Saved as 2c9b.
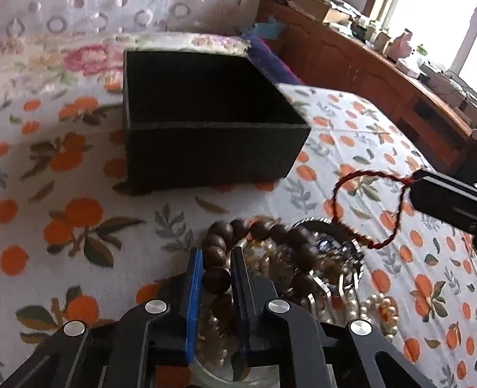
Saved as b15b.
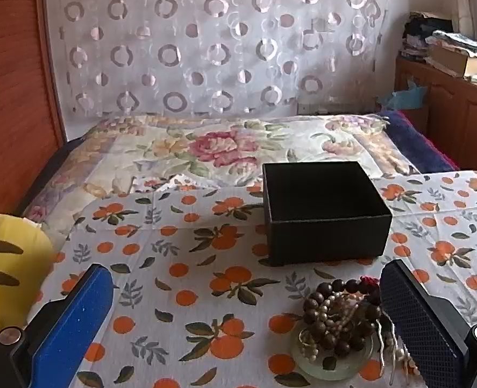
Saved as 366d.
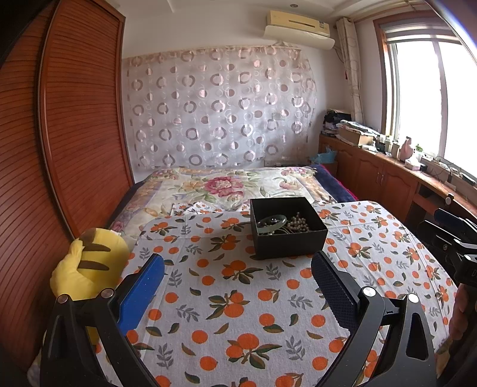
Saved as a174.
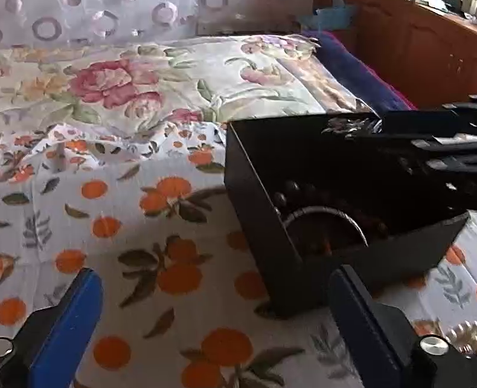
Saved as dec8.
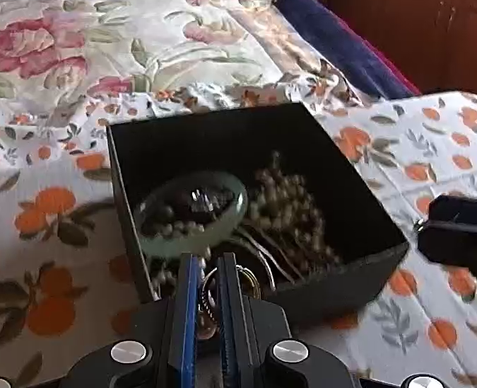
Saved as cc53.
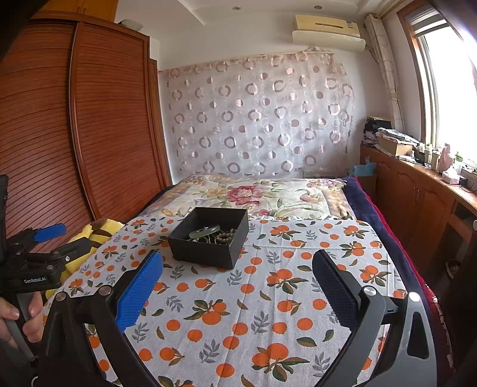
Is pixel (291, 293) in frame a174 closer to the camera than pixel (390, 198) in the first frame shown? Yep
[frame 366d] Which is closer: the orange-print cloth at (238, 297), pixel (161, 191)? The orange-print cloth at (238, 297)
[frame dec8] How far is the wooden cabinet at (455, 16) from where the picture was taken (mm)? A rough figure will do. 1301 mm
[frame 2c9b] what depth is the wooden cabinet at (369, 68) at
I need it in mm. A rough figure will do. 1230 mm
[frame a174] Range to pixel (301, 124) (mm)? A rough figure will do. 277 mm
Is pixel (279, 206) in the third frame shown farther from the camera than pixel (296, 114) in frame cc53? Nope
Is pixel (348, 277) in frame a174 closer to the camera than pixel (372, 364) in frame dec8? Yep
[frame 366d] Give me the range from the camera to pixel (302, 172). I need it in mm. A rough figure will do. 1472 mm
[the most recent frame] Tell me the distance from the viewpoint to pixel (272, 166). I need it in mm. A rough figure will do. 2190 mm
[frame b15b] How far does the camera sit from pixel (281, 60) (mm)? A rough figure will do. 2090 mm
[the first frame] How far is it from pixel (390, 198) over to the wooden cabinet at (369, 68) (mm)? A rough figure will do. 1322 mm
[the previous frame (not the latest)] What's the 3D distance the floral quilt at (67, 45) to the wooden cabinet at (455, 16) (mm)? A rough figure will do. 1264 mm
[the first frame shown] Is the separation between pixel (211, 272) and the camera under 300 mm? Yep
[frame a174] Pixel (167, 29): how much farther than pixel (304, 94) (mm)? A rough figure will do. 898 mm
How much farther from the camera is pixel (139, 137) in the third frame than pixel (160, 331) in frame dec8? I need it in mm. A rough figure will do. 1821 mm
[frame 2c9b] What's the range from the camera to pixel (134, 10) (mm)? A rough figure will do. 1502 mm
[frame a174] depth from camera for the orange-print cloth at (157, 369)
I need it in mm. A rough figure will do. 179 mm
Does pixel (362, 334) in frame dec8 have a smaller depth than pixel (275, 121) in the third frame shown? Yep
